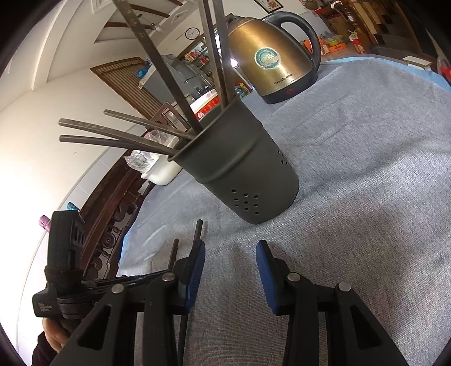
Which way across the photo must the gray cloth at (364, 139) be dragged so that it reaches the holder at (234, 156)? Answer right or left. left
For the gray cloth at (364, 139), the stationary target, which direction must the kettle be moved horizontally in the image? right
Would the holder at (234, 156) be narrow enough to fit between fingers spread 14 centimeters apart? Yes
In the image, should the holder at (234, 156) move up or down to reach the kettle? up
Hey, can you tell me whether the kettle is closer to the camera or farther from it than the gray cloth at (364, 139)? farther
In the image, going from the kettle to the gray cloth at (364, 139), is the direction up or down? down
Versus the holder at (234, 156), is the kettle closer or farther in camera depth? farther
